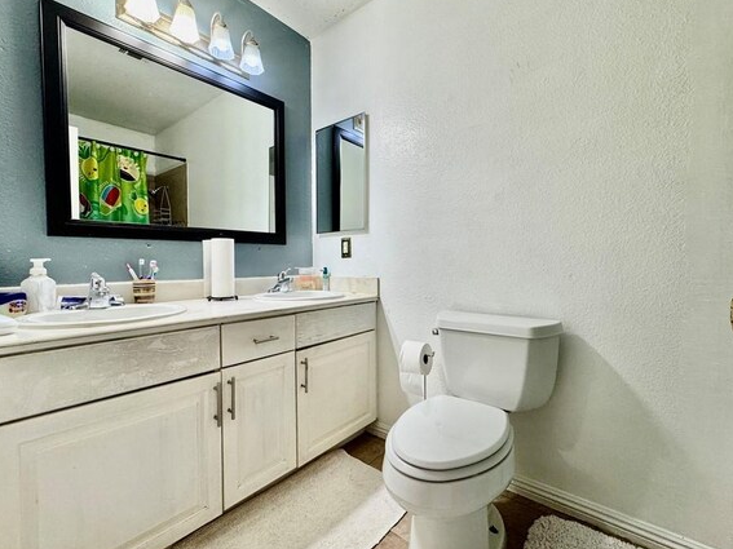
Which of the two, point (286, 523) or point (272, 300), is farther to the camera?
point (272, 300)

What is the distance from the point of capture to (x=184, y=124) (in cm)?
161

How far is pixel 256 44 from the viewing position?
71.5 inches

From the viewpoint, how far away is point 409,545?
1.12m

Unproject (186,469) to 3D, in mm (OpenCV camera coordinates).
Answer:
(-566, 614, 1100)

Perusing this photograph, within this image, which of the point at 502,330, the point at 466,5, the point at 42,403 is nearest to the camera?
the point at 42,403

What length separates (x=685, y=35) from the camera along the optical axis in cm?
107

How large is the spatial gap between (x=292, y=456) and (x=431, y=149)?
57.7 inches

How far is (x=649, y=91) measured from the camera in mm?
1131

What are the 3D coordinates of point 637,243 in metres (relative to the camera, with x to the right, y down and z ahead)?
(0.90, -0.10, 1.16)

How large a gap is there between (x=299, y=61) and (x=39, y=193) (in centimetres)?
153

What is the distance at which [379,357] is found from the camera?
6.14 ft

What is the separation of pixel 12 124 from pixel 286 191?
114cm

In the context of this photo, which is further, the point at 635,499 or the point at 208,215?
the point at 208,215

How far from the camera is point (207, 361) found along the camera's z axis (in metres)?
1.15

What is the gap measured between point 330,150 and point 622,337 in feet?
5.49

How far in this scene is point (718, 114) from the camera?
1.03 metres

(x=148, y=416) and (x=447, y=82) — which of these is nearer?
(x=148, y=416)

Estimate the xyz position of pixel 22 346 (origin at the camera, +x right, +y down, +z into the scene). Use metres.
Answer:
(-0.81, 0.17, 0.81)

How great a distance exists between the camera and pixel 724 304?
3.40 ft

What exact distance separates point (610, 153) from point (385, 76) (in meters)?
1.12

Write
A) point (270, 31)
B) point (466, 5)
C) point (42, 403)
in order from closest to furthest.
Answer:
point (42, 403) < point (466, 5) < point (270, 31)

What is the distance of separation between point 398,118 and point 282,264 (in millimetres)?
1014
